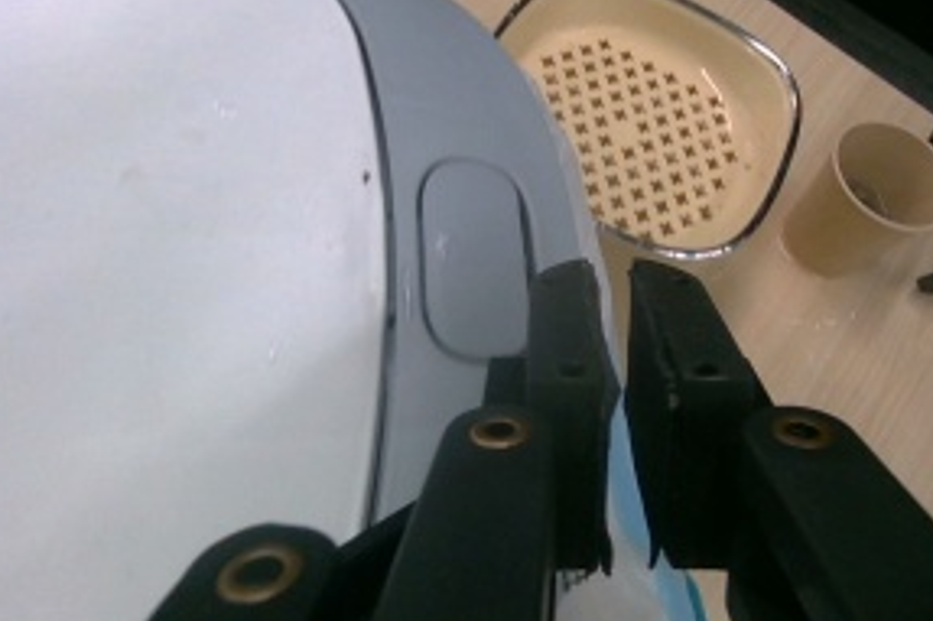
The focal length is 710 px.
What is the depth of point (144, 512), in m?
0.096
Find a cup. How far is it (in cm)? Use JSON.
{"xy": [843, 235], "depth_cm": 40.1}
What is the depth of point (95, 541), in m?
0.094
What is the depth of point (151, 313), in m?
0.108
